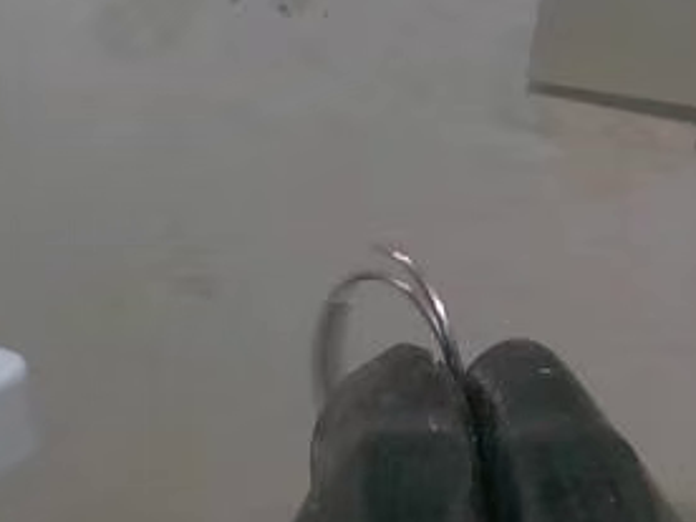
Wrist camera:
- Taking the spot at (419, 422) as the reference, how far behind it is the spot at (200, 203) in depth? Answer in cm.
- 54 cm
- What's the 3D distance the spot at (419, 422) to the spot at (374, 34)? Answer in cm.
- 48 cm
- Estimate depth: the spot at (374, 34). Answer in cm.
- 54 cm
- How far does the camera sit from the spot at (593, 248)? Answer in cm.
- 52 cm
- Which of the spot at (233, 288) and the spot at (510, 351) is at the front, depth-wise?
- the spot at (510, 351)
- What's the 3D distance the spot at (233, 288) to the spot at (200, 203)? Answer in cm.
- 5 cm
